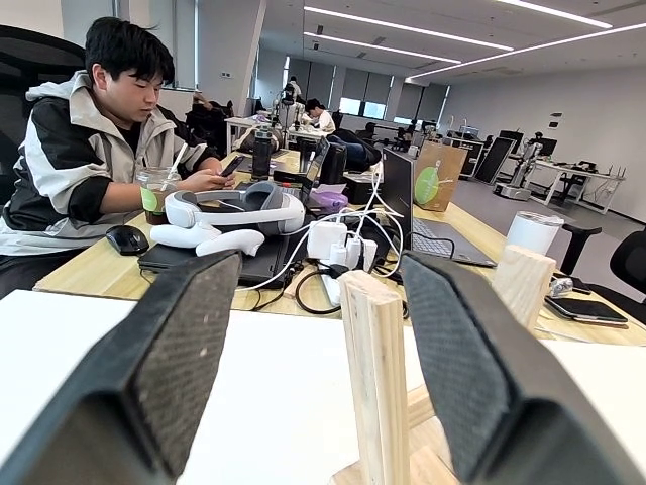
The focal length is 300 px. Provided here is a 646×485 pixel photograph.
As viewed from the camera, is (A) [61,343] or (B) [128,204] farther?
(B) [128,204]

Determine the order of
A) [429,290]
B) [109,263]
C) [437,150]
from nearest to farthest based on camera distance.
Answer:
[429,290]
[109,263]
[437,150]

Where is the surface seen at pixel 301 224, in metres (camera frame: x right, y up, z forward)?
(-0.046, 0.061, 0.726)

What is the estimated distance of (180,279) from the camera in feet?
0.234

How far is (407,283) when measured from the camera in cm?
9.5

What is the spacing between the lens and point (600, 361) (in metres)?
0.513

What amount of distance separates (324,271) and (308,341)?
18.9 centimetres

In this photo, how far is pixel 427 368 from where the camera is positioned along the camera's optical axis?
0.081m

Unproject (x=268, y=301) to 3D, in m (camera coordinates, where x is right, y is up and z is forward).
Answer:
(-0.091, -0.090, 0.537)

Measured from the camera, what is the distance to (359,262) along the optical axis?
614mm

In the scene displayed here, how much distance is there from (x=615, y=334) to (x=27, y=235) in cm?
140.4

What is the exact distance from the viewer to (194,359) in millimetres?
70

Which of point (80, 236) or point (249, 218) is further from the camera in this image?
point (80, 236)

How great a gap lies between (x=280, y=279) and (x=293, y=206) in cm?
20.3

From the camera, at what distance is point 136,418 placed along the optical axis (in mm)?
53

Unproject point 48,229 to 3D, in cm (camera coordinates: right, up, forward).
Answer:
(-75.1, 5.5, 84.8)

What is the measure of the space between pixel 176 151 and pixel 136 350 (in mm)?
1220

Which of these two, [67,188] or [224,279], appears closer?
[224,279]

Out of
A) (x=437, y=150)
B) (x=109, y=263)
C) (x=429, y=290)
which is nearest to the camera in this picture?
(x=429, y=290)

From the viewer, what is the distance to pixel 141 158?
3.171 feet

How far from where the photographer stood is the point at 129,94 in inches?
33.67

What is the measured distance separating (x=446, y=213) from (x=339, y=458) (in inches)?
47.36

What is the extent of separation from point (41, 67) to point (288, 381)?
121.4 centimetres
